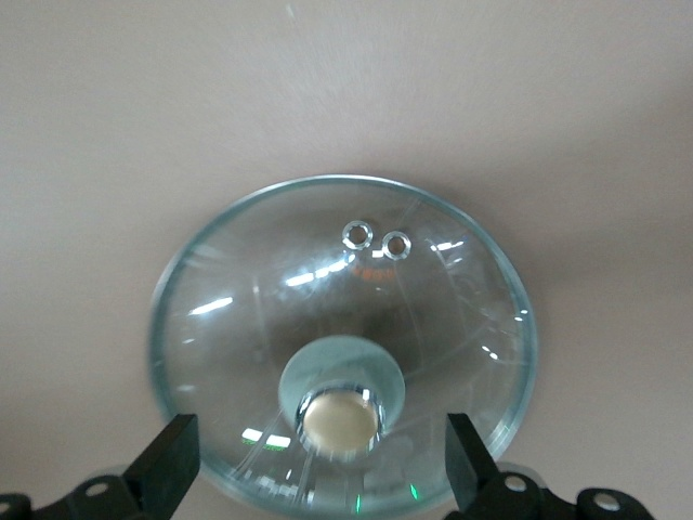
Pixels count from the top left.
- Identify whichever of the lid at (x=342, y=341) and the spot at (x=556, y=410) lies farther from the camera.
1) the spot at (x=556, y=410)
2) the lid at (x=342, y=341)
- 1
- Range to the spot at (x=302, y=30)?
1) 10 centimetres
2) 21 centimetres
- 2
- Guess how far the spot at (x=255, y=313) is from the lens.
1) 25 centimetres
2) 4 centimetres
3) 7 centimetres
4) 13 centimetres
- 1
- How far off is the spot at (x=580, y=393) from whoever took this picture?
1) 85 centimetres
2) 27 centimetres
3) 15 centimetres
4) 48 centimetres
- 2
